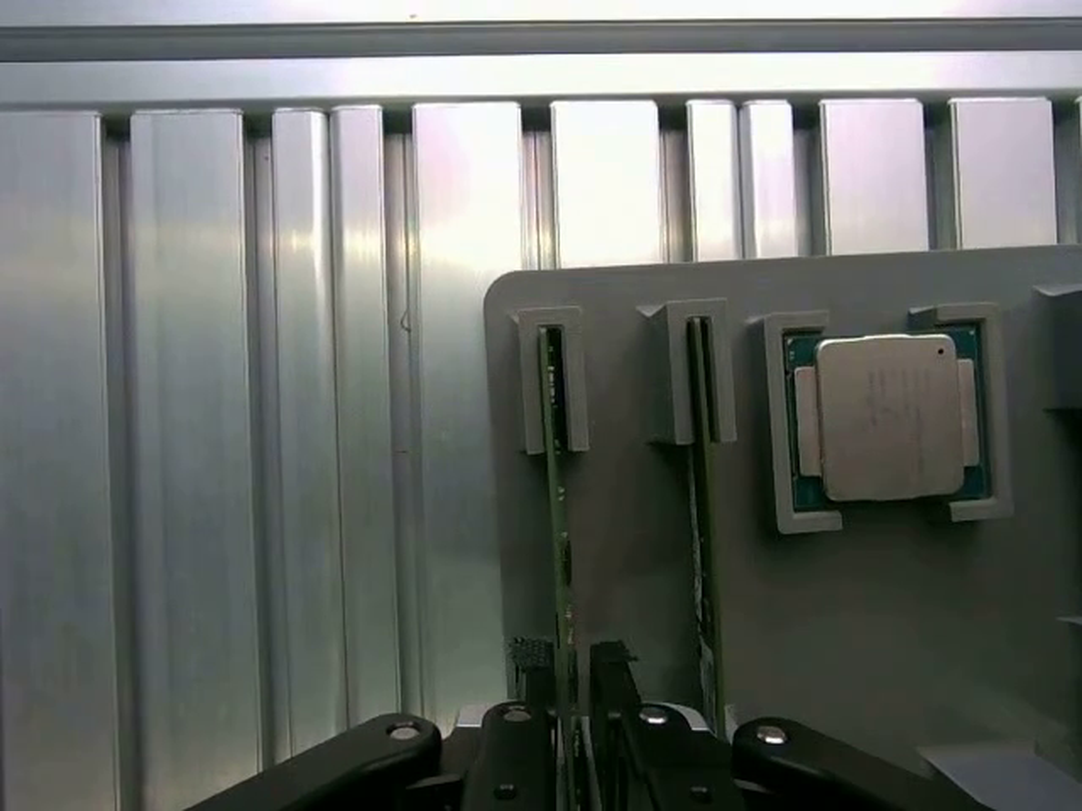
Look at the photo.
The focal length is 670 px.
[INFO] width across the square silver-lidded processor: 3.7 centimeters
[INFO] estimated depth of the flat grey plastic parts holder: 18.3 centimeters
[INFO] real distance the flat grey plastic parts holder @ [629, 509] to the ribbed bare-aluminium table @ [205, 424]: 12.1 centimeters
